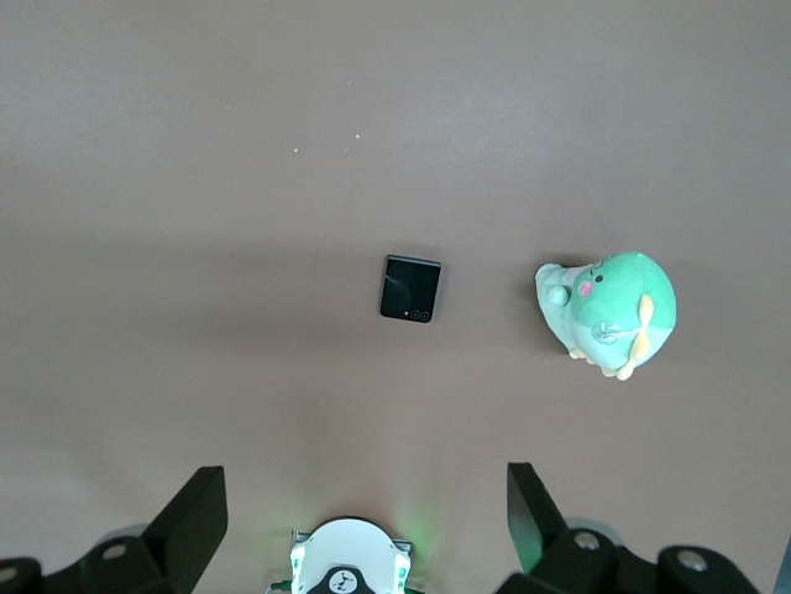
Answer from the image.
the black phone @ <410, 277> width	7 cm
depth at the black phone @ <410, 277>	63 cm
